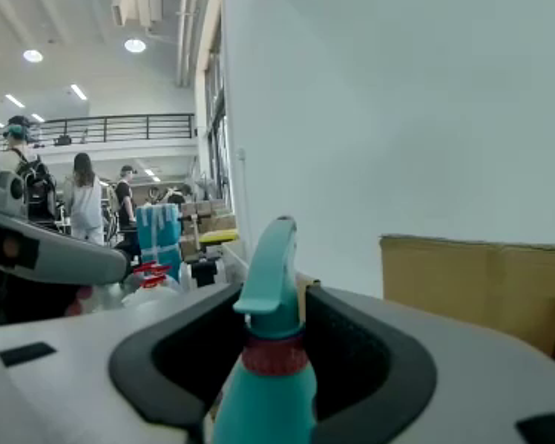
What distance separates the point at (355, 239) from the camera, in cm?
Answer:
Maybe 68.6cm.
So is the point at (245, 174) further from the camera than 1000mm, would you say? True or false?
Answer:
true
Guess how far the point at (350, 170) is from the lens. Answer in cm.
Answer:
65.2cm, roughly.
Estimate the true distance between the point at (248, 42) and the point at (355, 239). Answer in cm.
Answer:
It comes to 150.0cm.
